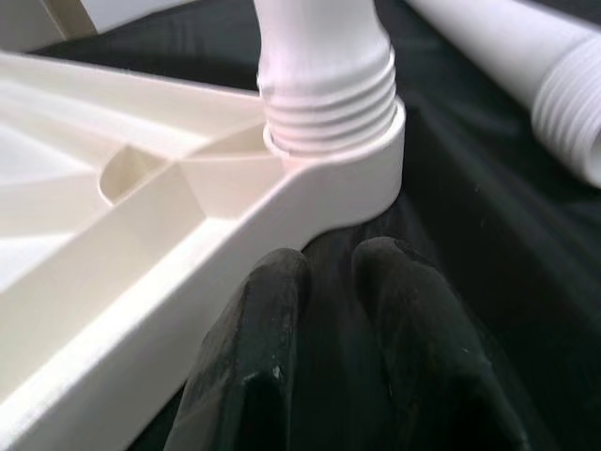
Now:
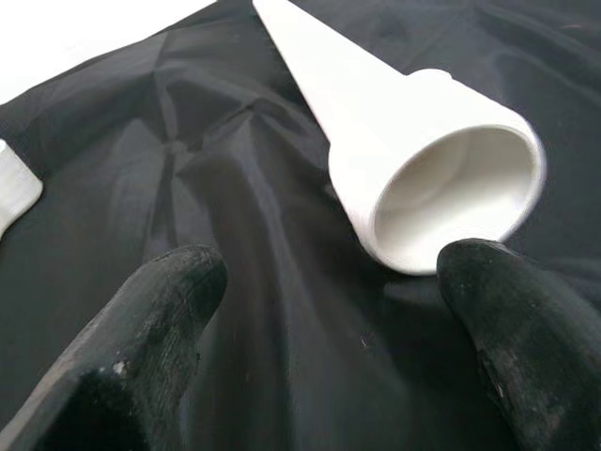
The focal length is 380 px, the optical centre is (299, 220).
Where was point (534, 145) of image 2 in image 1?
out of view
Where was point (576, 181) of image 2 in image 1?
out of view
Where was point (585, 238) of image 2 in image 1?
out of view
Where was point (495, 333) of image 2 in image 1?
on the gripper
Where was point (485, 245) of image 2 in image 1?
on the gripper
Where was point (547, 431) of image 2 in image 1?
on the gripper
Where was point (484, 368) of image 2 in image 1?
on the gripper
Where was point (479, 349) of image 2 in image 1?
on the gripper
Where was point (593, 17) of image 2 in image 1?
out of view
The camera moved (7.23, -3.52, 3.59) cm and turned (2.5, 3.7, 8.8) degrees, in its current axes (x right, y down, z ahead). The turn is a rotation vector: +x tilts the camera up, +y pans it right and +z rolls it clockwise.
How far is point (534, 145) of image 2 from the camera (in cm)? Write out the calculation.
In image 1: out of view, so can't triangulate
Estimated depth ≈ 9.1 cm
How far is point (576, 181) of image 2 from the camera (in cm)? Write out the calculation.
In image 1: out of view, so can't triangulate
Estimated depth ≈ 12.3 cm
